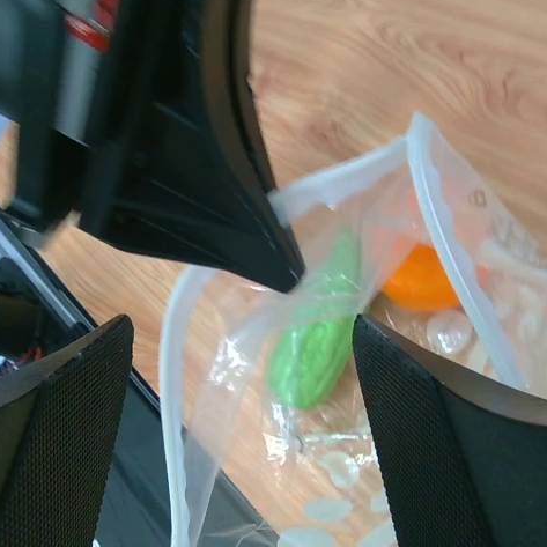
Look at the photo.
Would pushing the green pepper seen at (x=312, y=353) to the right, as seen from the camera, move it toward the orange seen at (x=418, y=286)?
yes
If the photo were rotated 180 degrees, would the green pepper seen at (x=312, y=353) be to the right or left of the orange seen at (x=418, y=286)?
right
